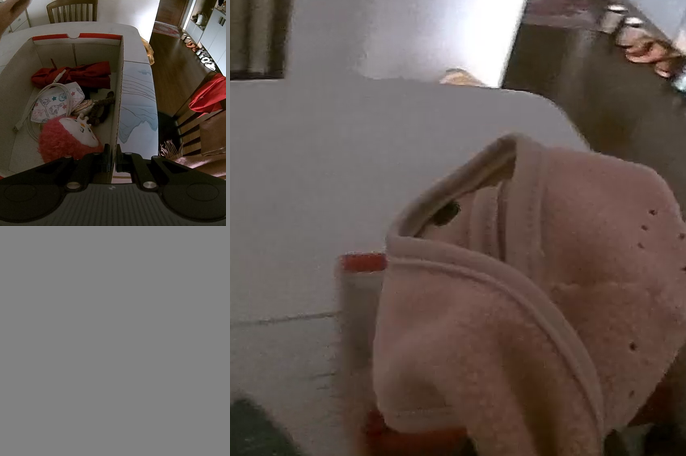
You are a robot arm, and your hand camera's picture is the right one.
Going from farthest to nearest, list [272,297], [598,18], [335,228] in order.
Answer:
[598,18] → [335,228] → [272,297]

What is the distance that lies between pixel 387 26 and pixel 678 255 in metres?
1.255

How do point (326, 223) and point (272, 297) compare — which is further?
point (326, 223)

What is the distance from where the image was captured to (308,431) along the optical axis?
33.7 centimetres

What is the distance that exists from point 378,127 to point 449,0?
2.792ft

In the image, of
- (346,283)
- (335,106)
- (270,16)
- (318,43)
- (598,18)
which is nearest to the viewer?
(346,283)

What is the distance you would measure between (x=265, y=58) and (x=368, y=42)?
0.263 meters

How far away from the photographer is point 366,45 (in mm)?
1317

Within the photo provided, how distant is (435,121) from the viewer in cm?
57.5

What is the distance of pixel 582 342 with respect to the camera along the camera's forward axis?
14.0 cm

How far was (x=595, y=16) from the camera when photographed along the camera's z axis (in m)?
2.691

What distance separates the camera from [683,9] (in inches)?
95.41

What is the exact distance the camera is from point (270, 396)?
1.142 feet

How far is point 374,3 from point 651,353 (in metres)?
1.238

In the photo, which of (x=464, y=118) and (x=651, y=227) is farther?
(x=464, y=118)

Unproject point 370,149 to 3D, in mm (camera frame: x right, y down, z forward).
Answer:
(-77, -70, 527)

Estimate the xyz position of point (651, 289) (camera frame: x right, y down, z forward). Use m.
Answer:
(0.049, 0.015, 0.149)

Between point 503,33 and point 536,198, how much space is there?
1329 mm

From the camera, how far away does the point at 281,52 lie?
44.48 inches

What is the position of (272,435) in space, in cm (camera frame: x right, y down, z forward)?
(-11.3, 11.8, 33.0)

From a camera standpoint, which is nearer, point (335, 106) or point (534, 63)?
point (335, 106)

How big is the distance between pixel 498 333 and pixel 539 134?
19.03 inches

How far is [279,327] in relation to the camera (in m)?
0.385
